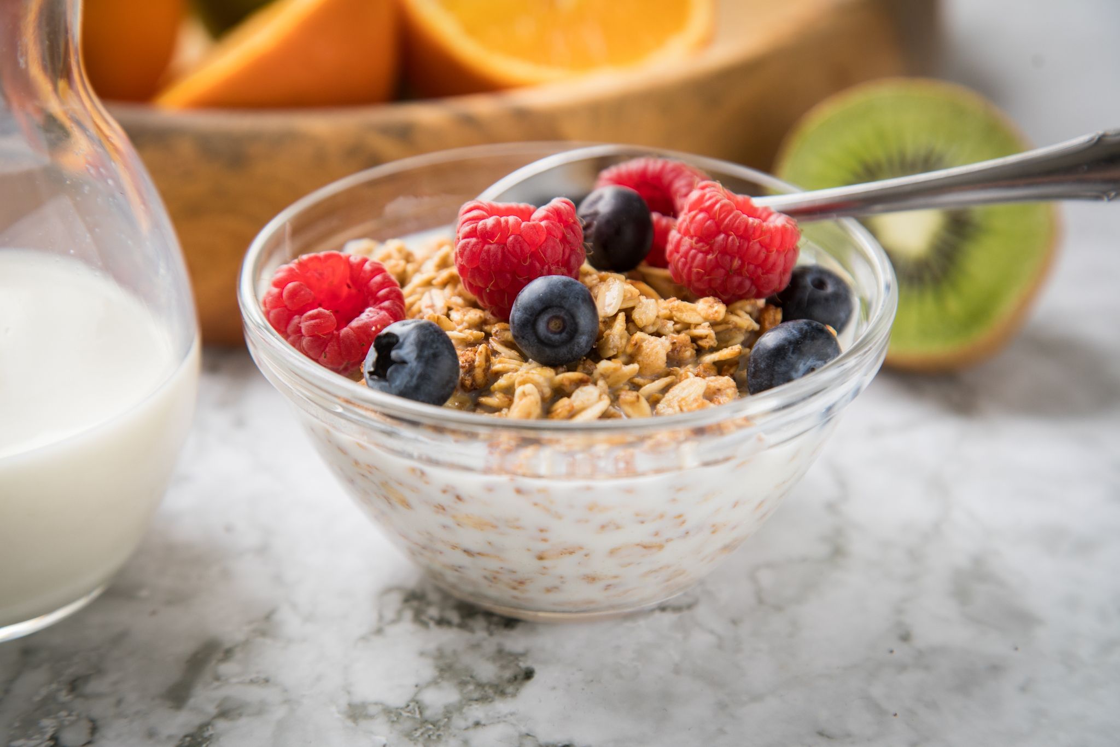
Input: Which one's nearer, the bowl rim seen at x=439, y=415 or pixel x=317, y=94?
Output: bowl rim seen at x=439, y=415
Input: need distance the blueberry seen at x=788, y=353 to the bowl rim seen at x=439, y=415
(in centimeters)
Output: 5.7
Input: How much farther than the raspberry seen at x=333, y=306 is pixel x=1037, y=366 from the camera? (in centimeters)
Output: 8.8
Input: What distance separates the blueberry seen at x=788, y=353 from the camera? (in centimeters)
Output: 22.9
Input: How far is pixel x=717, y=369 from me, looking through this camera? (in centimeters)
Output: 23.8
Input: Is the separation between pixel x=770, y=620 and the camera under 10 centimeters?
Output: no
